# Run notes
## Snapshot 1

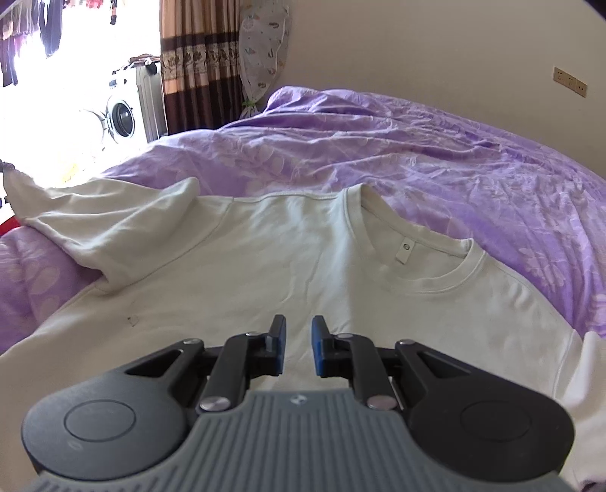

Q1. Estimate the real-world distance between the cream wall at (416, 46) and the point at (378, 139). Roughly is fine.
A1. 130 centimetres.

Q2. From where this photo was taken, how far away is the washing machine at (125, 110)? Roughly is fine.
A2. 158 centimetres.

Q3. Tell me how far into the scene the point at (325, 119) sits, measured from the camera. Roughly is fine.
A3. 58 centimetres.

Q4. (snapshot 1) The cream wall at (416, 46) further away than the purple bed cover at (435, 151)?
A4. Yes.

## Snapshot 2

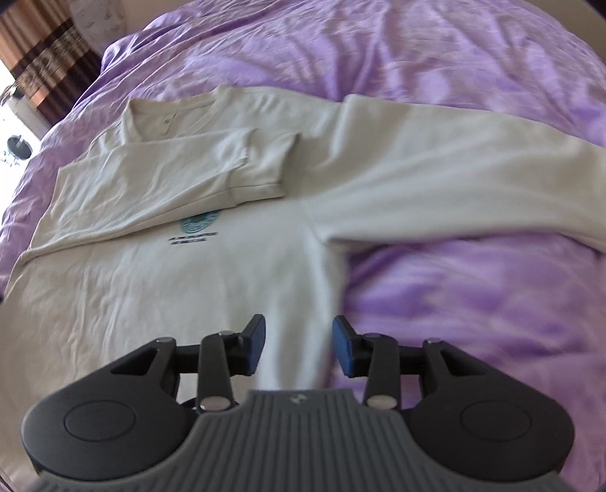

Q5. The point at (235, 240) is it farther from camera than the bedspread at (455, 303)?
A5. Yes.

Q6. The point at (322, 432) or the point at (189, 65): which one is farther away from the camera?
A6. The point at (189, 65).

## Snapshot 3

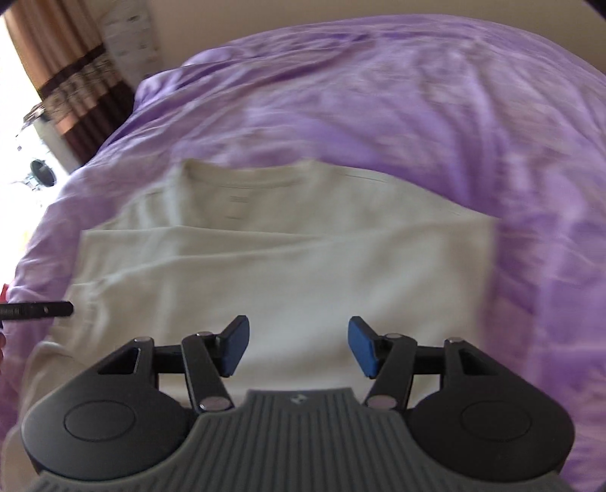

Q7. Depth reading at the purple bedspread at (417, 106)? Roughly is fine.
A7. 32 centimetres.

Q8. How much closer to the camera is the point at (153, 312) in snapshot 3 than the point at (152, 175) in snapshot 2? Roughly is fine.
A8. 7 centimetres.

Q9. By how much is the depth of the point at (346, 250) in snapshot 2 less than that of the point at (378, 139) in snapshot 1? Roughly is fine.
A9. 30 centimetres.

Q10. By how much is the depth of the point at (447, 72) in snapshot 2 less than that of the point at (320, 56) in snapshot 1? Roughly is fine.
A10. 123 centimetres.

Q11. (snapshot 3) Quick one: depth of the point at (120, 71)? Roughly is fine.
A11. 123 centimetres.

